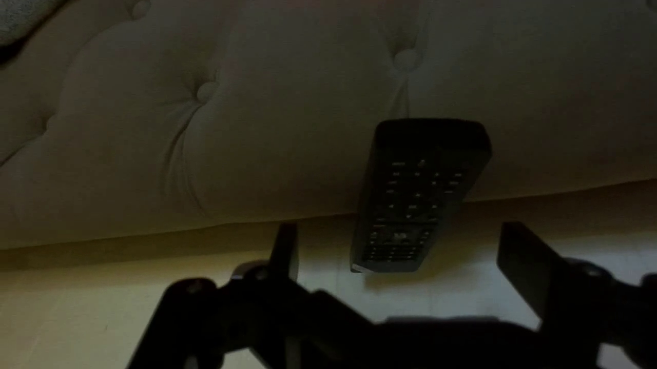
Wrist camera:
(1) Is it the remote at pixel (413, 200) or point (115, 220) that's closer to the camera? Tell me briefly.
Solution: The remote at pixel (413, 200) is nearer.
(2) How far is point (423, 221) from where the picture was taken? Roughly is fine. Tell me briefly.
Solution: Its depth is about 22 cm.
(3) Compute the depth of point (202, 208) in camera coordinates. Roughly is fine. Tell me briefly.
Solution: Depth: 28 cm.
(4) What's the length of the vector from point (81, 309) to the remote at pixel (413, 200)? Roughly is fine. Tell me briefly.
Solution: About 40 cm, straight-line.
(5) I need to know which of point (51, 265) and point (159, 34) is farther from the camera. Tell me briefly.
Solution: My answer is point (51, 265).
(6) Of point (419, 82) and point (81, 309), which sits deeper in the scene? Tell me briefly.
Solution: I'd go with point (81, 309).
